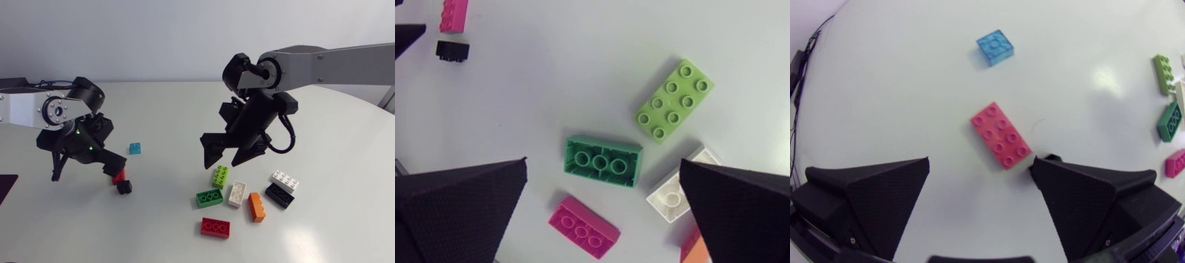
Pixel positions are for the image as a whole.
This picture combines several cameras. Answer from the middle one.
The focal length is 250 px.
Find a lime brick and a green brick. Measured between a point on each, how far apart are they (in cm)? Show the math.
Lime brick: at (674, 99), depth ≈ 18.1 cm
Green brick: at (603, 158), depth ≈ 20.8 cm
Gap in the image plane ≈ 7.3 cm
Depth gap = 20.8 - 18.1 = 2.7 cm
Distance = √(gap in the image plane² + depth gap²) = √(7.3² + 2.7²) = 7.8 cm
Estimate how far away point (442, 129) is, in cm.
29.6
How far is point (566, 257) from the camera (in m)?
0.243
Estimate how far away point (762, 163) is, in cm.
17.7
